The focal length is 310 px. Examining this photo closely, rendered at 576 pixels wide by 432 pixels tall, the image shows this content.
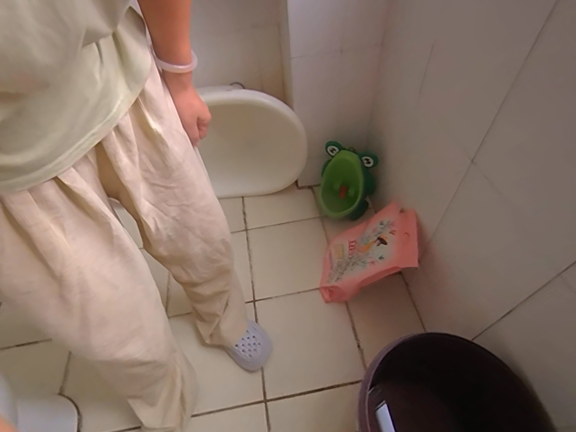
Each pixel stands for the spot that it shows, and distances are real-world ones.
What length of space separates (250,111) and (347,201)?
48.1 centimetres

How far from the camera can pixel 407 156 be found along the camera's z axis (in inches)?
38.81

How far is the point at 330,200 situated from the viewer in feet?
4.081

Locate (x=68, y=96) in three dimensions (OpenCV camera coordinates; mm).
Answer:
(-250, -136, 358)

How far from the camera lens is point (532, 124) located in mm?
421

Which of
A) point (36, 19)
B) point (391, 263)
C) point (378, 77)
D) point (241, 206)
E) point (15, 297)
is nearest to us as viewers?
point (36, 19)

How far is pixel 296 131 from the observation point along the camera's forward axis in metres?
1.079

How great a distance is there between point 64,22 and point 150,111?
0.801 ft

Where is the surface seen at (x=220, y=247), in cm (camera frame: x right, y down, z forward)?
(-15.5, 7.2, 72.4)

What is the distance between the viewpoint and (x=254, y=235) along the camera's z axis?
4.095ft

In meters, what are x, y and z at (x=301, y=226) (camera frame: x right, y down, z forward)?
(0.054, 0.043, 1.269)

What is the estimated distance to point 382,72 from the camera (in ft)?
3.349

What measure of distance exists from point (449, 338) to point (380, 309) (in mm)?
369

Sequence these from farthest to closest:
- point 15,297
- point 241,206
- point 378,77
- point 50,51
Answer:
1. point 241,206
2. point 378,77
3. point 15,297
4. point 50,51

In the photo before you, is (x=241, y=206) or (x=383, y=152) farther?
(x=241, y=206)

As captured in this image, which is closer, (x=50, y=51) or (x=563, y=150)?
(x=50, y=51)

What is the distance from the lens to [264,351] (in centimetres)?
93.1

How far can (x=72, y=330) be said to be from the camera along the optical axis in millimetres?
501

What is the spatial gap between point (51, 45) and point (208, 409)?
93.6cm

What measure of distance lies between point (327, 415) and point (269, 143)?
85.4 cm

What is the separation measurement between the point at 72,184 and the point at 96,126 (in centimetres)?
8.1

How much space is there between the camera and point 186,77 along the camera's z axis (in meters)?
0.502

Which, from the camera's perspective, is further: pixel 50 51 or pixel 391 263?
pixel 391 263
